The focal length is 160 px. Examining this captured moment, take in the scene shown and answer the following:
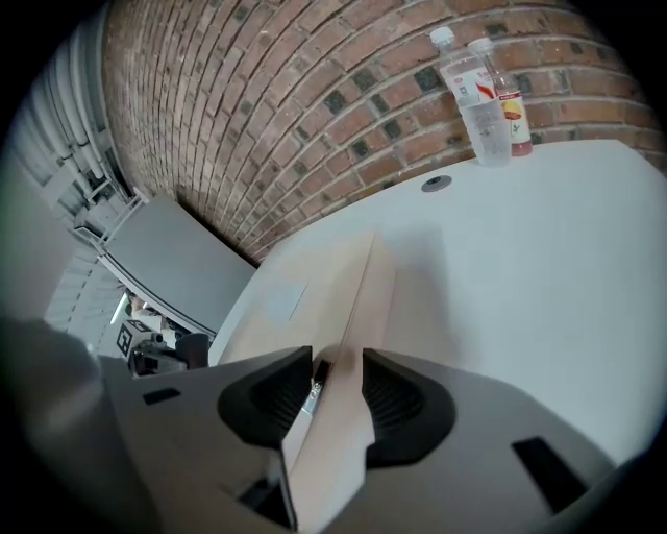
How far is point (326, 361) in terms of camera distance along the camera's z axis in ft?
0.334

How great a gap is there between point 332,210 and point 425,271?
402 mm

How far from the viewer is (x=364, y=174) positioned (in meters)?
0.363

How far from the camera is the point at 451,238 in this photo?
165 millimetres

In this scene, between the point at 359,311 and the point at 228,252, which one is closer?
the point at 359,311

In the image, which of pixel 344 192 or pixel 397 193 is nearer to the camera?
pixel 397 193

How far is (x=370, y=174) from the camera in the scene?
0.357 metres

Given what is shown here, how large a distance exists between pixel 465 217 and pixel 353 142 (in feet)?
0.969

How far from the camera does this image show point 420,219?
8.61 inches

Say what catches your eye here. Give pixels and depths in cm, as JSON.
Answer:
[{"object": "box", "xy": [303, 304], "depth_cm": 14.1}]

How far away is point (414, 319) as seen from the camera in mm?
143

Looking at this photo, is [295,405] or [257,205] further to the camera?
[257,205]

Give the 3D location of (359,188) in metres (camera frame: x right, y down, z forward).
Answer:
(0.062, -0.228, 0.400)

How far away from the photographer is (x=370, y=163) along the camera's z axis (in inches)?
13.06

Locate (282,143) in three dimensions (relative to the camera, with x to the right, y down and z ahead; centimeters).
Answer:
(-14.6, -35.0, 34.9)

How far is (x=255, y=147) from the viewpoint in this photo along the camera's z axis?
0.376 meters

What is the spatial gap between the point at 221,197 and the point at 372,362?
89.4 centimetres

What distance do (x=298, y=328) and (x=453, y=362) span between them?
0.436ft
